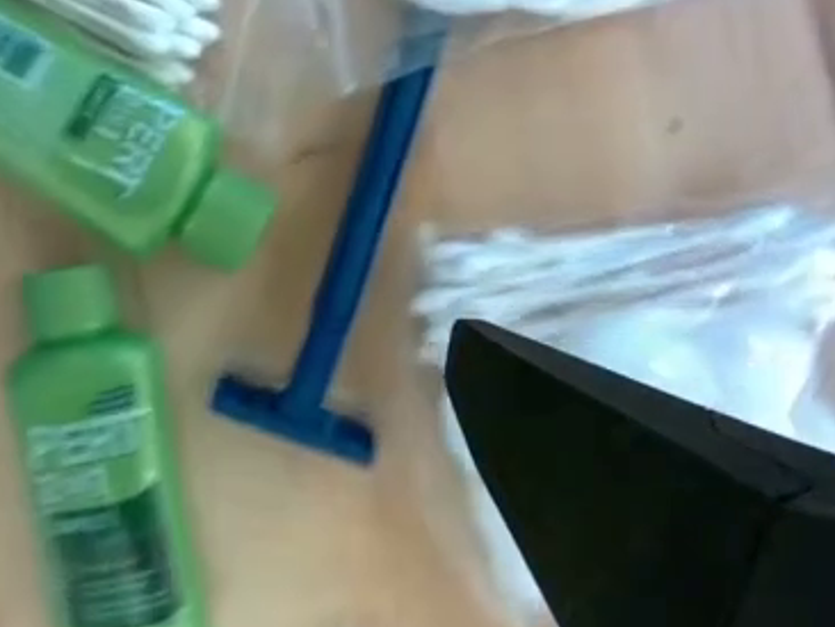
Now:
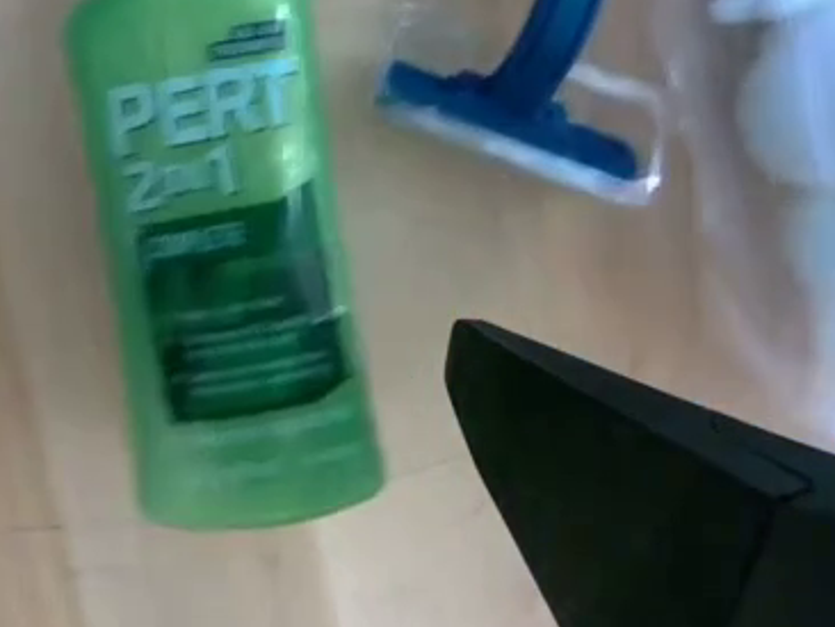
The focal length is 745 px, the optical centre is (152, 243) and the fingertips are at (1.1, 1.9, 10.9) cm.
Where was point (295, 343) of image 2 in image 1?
[146, 586]
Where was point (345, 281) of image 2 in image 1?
[181, 540]
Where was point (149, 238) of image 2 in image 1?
[54, 521]
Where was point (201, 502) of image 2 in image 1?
out of view
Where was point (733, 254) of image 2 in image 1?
[441, 503]
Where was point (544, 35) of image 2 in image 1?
[307, 372]
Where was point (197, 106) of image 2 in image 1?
[82, 441]
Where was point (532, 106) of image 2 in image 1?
[307, 412]
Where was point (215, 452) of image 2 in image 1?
out of view
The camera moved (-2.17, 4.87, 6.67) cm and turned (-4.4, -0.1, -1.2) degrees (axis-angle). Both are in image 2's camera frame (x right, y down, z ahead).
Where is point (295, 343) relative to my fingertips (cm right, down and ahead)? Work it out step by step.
Same point in image 1: (146, 586)
Lens distortion: small
With the camera's turn undone = (146, 586) rotated by (4.4, 0.1, 1.2) degrees = (141, 519)
Disparity in y = 519 - 343 = 176 px
Pixels from centre = 519 - 243 = 276 px
Depth = (focal length * move down - pixels from centre * move ahead) / disparity = (745 * 4.87 - 276 * 6.67) / 176 = (3628.15 - 1840.92) / 176 = 1787.23 / 176 = 10.2 cm
Right of the camera = (x - centre x) * depth / focal length = (295 - 152) * 10.2 / 745 = 2.0 cm
Down from the camera = (y - centre y) * depth / focal length = (343 - 243) * 10.2 / 745 = 1.4 cm
From the fingertips = (right, down, depth) - fingertips = (2.0, 1.4, 10.2) - (1.1, 1.9, 10.9) = (0.9, -0.5, -0.7) cm
Between the fingers? yes
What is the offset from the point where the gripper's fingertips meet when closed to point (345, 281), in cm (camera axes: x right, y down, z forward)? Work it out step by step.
Same point in image 1: (181, 540)
Lens distortion: small
With the camera's turn undone = (181, 540) rotated by (4.4, 0.1, 1.2) degrees = (176, 476)
Disparity in y = 476 - 281 = 195 px
Pixels from centre = 476 - 243 = 233 px
Depth = (focal length * move down - pixels from centre * move ahead) / disparity = (745 * 4.87 - 233 * 6.67) / 195 = (3628.15 - 1554.11) / 195 = 2074.04 / 195 = 10.6 cm
Right of the camera = (x - centre x) * depth / focal length = (345 - 152) * 10.6 / 745 = 2.7 cm
Down from the camera = (y - centre y) * depth / focal length = (281 - 243) * 10.6 / 745 = 0.5 cm
From the fingertips = (right, down, depth) - fingertips = (2.7, 0.5, 10.6) - (1.1, 1.9, 10.9) = (1.6, -1.4, -0.3) cm
Between the fingers? maybe
